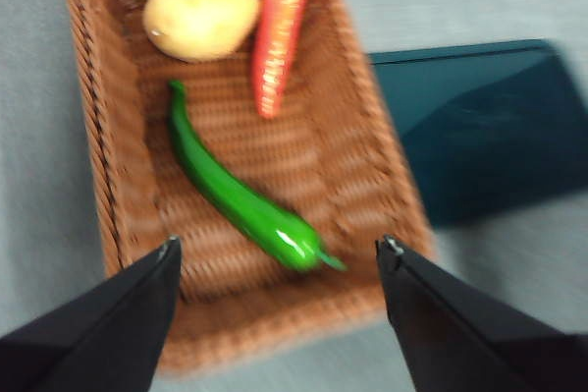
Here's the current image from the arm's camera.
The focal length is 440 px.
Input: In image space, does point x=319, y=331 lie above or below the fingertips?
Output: below
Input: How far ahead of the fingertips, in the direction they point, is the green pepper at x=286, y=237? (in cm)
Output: 14.9
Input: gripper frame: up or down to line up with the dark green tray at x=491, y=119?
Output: down
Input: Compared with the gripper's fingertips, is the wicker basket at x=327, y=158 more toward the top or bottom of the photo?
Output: top
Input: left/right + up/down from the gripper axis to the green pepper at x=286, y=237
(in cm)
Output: right: 0.2, then down: 7.6
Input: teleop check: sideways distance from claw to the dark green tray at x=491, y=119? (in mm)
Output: right: 201
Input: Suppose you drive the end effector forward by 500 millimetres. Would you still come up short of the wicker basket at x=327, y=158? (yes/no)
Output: no
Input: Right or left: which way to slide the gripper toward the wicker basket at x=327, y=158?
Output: right
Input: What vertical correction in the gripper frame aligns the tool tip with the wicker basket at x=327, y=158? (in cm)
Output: down: 5.1
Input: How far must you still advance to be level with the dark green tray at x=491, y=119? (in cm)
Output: 31.3
